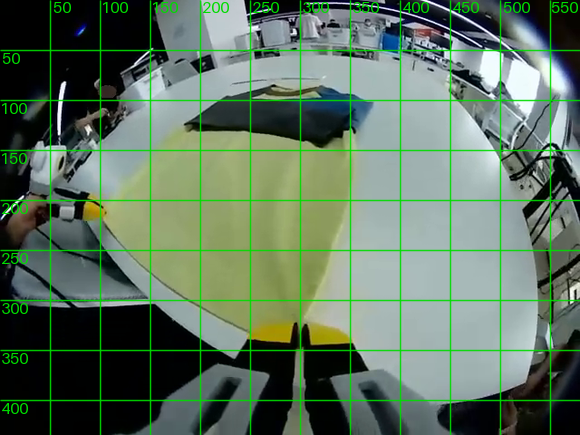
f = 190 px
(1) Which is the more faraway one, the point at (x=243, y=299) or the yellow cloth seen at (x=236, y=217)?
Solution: The yellow cloth seen at (x=236, y=217).
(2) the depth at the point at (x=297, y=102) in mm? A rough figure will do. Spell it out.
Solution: Two hundred eighty-two millimetres.
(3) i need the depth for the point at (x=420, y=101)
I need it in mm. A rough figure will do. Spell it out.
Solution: Three hundred eight millimetres.
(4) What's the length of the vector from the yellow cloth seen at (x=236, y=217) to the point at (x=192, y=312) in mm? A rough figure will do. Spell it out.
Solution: Ninety-one millimetres.
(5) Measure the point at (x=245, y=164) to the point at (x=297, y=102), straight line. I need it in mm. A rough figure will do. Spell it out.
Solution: One hundred eighty-four millimetres.
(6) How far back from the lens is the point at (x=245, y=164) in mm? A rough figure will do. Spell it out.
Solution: Two hundred one millimetres.
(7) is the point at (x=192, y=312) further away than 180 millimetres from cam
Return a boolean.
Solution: False
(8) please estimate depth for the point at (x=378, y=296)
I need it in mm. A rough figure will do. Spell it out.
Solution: One hundred twenty-four millimetres.
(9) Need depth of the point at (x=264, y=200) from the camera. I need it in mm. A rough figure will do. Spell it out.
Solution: One hundred seventy-one millimetres.
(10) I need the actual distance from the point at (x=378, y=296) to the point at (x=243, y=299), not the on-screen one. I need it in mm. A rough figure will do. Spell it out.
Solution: Ninety-seven millimetres.
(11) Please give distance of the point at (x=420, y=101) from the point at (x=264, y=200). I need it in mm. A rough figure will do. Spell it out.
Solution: Four hundred sixty-two millimetres.
